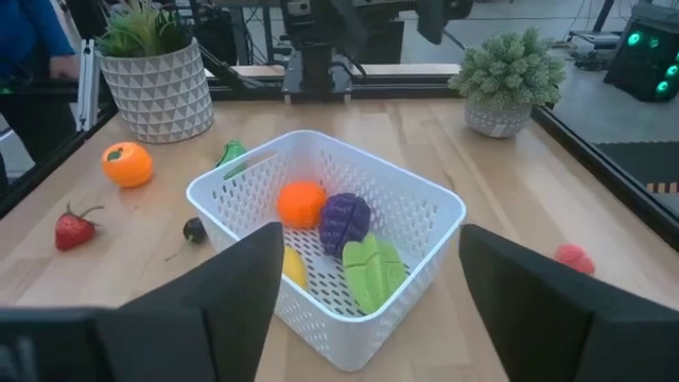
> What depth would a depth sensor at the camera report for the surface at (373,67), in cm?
76.2
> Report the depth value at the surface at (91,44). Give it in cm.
55.6
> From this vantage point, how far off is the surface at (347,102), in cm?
63.0
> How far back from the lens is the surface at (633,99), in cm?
280.0
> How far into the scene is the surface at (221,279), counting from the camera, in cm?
6.8
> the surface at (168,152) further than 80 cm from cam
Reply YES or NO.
NO
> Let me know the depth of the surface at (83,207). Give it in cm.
39.8
